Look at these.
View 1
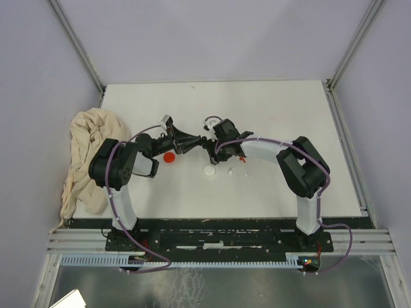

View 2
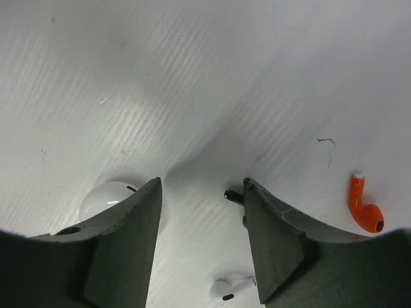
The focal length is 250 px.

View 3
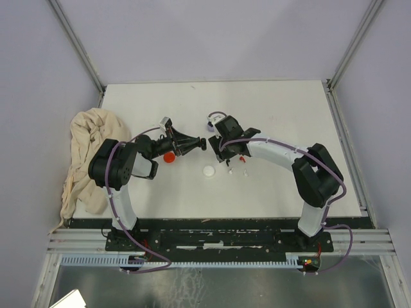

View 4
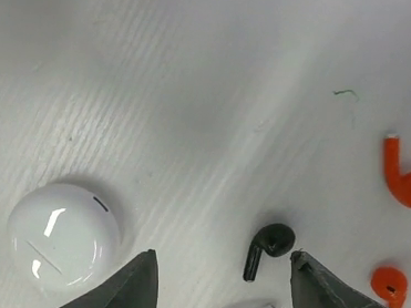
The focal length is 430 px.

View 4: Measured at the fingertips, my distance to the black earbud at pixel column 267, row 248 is 0.048 meters.
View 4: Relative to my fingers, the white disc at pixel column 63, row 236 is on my left.
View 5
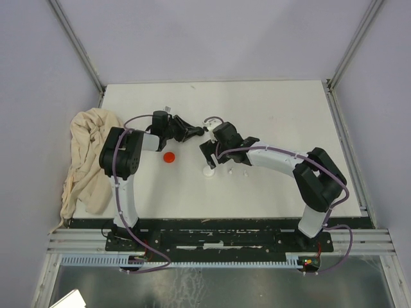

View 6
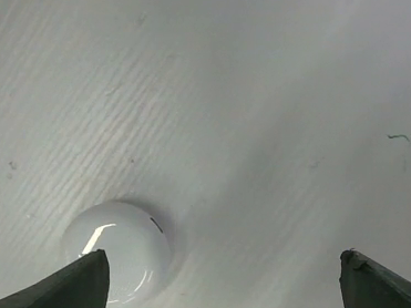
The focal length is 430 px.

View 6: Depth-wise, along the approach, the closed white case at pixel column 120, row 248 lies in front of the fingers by 0.024 meters.
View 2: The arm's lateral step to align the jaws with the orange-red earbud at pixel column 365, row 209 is 0.090 meters right.
